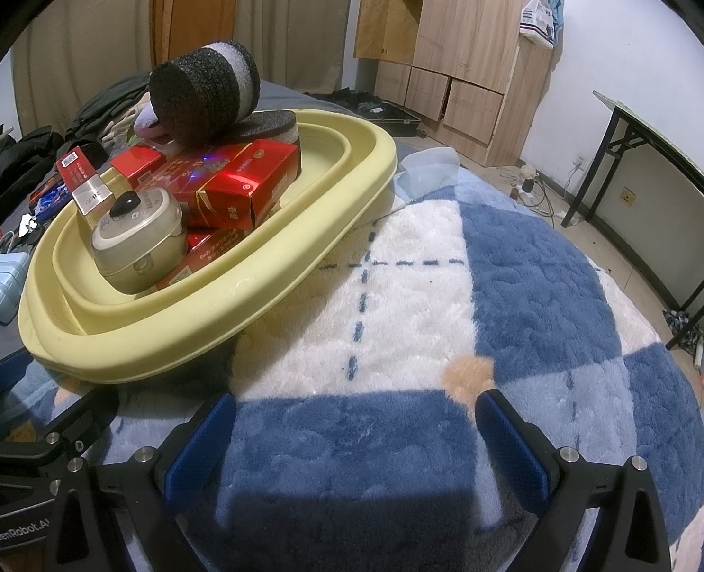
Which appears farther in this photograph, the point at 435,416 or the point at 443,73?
the point at 443,73

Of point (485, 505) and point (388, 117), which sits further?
point (388, 117)

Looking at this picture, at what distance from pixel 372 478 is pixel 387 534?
0.071 feet

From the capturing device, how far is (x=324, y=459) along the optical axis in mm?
90

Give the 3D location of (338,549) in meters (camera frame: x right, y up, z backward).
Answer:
(-0.004, -0.085, -0.068)

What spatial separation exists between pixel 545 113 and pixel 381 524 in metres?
2.097

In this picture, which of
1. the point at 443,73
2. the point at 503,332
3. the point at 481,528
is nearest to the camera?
the point at 481,528

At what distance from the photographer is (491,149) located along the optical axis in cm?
142.5

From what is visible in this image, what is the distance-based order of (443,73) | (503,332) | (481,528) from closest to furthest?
(481,528), (503,332), (443,73)

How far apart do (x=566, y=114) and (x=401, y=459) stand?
6.713ft

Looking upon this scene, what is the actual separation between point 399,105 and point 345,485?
2.103m

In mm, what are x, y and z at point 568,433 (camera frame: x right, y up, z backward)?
(97, -63, -93)

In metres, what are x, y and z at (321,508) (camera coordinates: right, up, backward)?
(-0.010, -0.073, -0.078)

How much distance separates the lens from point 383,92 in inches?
69.32

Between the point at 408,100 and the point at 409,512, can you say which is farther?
the point at 408,100

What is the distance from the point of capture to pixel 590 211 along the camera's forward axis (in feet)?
4.332

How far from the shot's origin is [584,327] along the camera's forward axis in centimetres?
12.8

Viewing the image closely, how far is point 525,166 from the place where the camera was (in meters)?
1.507

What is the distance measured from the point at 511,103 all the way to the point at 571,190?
0.648m

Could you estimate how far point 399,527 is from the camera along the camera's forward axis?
74 millimetres

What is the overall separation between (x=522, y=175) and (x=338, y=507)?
6.222 feet

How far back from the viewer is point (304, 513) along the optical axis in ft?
0.250

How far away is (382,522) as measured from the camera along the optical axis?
0.075 m
